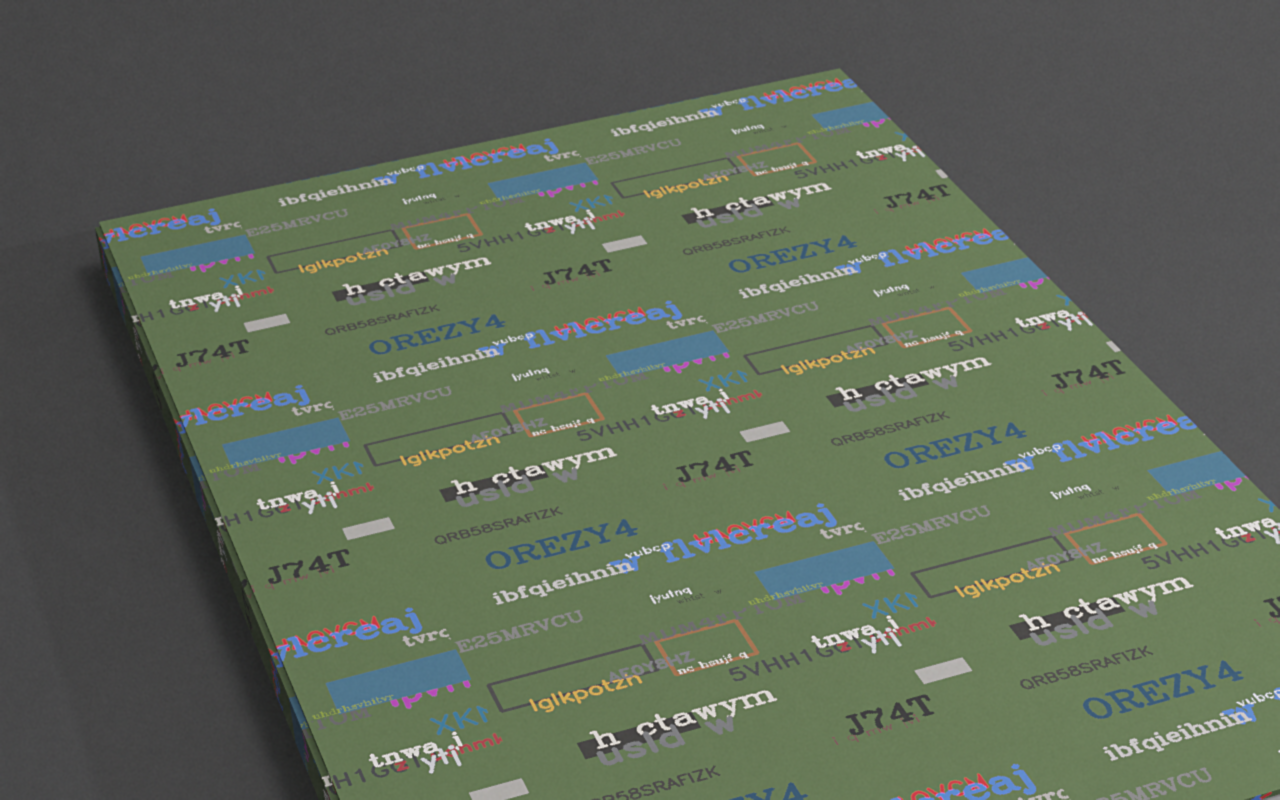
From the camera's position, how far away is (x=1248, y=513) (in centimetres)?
42.9

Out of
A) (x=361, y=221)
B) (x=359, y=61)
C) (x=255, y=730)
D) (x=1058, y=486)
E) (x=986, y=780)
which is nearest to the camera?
(x=986, y=780)

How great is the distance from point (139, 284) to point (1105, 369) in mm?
177

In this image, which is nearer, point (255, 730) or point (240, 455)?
point (255, 730)

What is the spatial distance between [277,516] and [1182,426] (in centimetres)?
15.0

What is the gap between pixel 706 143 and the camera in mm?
540

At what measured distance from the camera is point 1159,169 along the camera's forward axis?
543mm

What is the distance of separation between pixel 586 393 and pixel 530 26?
0.17 metres

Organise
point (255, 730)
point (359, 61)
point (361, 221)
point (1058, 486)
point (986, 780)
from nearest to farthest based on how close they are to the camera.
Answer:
point (986, 780) < point (255, 730) < point (1058, 486) < point (361, 221) < point (359, 61)

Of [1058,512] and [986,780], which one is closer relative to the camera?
[986,780]

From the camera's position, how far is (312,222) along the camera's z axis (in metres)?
0.52

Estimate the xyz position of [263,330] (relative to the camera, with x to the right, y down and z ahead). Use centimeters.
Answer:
(-6.8, -1.2, 48.8)

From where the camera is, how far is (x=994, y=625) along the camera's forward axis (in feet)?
1.34

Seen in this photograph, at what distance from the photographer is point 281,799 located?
396 millimetres

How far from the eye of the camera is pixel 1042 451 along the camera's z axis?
17.54 inches

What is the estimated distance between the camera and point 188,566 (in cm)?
44.5

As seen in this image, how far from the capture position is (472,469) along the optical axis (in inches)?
17.64

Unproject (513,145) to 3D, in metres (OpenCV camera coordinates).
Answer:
(-0.025, -0.051, 0.543)

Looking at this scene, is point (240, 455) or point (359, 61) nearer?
point (240, 455)

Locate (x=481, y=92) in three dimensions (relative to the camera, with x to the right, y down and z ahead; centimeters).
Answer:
(-3.4, -6.6, 58.5)

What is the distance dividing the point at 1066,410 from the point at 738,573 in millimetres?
70

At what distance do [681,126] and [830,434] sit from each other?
0.12 meters

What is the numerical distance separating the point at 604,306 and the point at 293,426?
6.3 centimetres
